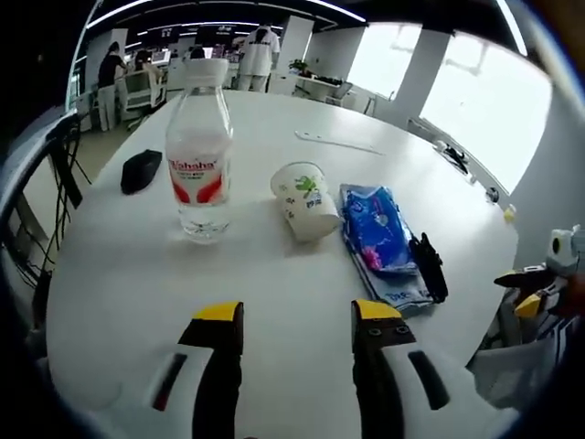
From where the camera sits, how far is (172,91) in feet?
8.540

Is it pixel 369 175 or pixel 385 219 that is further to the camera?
pixel 369 175

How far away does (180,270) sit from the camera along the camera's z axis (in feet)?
0.539

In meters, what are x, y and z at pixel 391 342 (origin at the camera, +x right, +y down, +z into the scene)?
(0.035, 0.047, 0.055)

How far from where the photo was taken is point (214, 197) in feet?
0.482

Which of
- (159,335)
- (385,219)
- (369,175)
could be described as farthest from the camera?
(369,175)

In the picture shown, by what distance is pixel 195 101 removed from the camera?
0.097 metres

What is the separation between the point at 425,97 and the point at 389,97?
2.636 feet

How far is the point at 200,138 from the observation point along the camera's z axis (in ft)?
0.361

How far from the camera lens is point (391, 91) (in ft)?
8.903

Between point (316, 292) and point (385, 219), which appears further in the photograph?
point (385, 219)

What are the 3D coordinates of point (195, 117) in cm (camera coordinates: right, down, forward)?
(-6.8, -6.6, 10.2)

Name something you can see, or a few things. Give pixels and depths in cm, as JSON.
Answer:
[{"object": "white worktop", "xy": [274, 293], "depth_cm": 17.7}]

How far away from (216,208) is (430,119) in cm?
318.3

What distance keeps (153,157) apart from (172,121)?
197 mm

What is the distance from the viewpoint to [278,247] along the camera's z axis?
217 millimetres

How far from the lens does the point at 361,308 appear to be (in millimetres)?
86

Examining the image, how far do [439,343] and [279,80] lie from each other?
3.398 m
